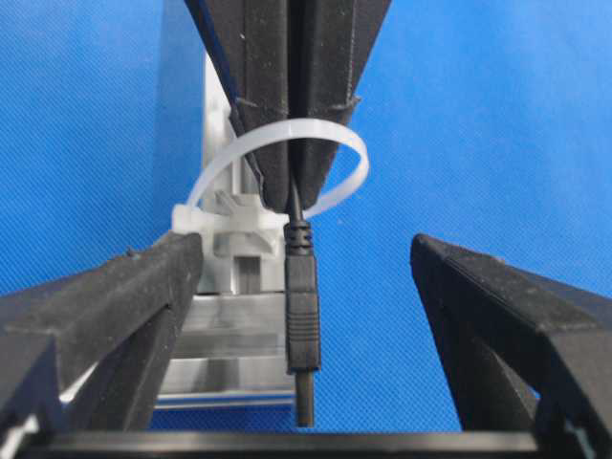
[request] What's the camera-distance offset of point (x=63, y=54) beyond point (x=265, y=316)?
1: 5.2 centimeters
2: 3.6 centimeters
3: 7.5 centimeters
4: 10.8 centimeters
[reply] 3
[request] Given point (x=207, y=400) and point (x=351, y=157), return the one farther from the camera.
1: point (x=207, y=400)
2: point (x=351, y=157)
[reply] 2
[request] What depth would a depth sensor at the camera report for point (x=363, y=140)?
1: 13.8 centimeters
2: 24.7 centimeters
3: 79.0 centimeters
4: 44.2 centimeters
[reply] 2
[request] I want the one farther from the camera, point (x=328, y=277) or point (x=119, y=400).
1: point (x=119, y=400)
2: point (x=328, y=277)
[reply] 2
[request] Roughly how far is point (x=207, y=400) from point (x=363, y=140) in the actual scene?
1: 7.1 centimeters
2: 20.9 centimeters
3: 12.2 centimeters
[reply] 3
